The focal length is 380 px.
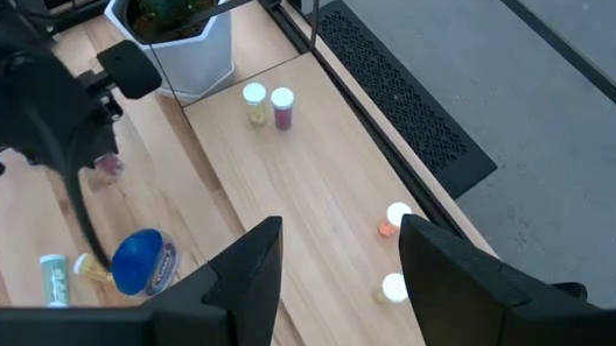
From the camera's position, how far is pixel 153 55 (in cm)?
43.9

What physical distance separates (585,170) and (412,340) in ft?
4.79

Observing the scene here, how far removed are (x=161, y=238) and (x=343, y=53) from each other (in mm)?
701

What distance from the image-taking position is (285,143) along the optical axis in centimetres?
48.6

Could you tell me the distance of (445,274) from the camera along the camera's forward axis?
0.08 metres

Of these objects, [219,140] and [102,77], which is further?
[219,140]

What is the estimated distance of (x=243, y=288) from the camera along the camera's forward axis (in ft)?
0.21

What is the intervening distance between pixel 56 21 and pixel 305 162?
46.9 cm

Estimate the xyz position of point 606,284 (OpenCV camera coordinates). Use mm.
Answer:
(1033, 388, 1308)

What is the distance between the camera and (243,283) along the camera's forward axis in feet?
0.22

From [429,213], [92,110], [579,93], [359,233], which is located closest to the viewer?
[92,110]

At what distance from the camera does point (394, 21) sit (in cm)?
174.6

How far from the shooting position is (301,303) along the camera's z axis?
41.5cm

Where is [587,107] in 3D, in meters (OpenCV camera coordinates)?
(1.187, -0.278, 1.593)

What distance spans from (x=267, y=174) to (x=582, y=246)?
1392mm

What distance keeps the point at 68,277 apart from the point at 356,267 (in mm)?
352

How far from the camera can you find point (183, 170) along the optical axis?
20.34 inches

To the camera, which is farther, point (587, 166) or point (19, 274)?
point (587, 166)

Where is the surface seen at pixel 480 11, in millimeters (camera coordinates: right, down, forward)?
(824, -777, 1791)

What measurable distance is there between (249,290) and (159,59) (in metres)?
0.45

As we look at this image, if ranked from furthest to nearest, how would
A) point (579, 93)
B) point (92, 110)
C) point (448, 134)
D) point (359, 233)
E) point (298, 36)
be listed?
point (579, 93)
point (448, 134)
point (298, 36)
point (359, 233)
point (92, 110)

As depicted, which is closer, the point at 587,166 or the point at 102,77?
the point at 102,77

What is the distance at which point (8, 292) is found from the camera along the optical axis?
0.45m
